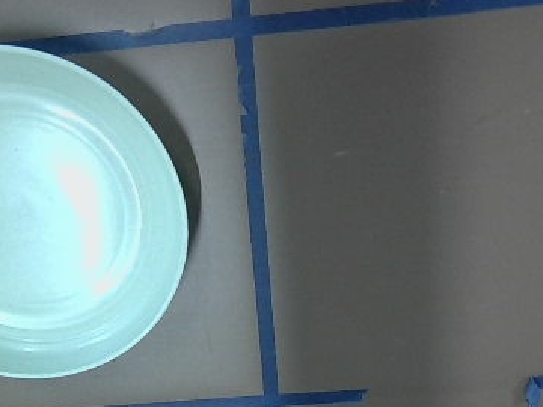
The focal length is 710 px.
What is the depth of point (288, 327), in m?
0.443
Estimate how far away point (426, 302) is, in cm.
43.3
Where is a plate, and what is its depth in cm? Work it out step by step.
Location: (12, 210)
Edges: (12, 47), (12, 376)
Apparent size = 376 - 47 = 329 px
Physical size ≈ 19.5 cm
Depth = focal length · physical size / apparent size = 710 · 19.5 / 329 = 42.1 cm
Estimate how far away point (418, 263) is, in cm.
42.3
